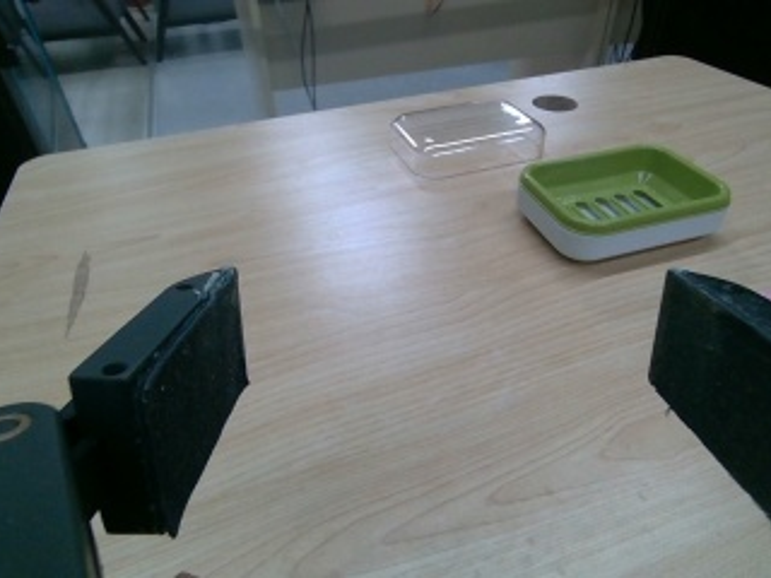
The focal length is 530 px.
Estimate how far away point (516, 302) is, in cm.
33.1
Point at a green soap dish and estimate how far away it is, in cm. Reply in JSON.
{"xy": [618, 201], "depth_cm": 39.8}
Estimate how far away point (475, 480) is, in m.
0.240
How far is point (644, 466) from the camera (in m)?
0.242
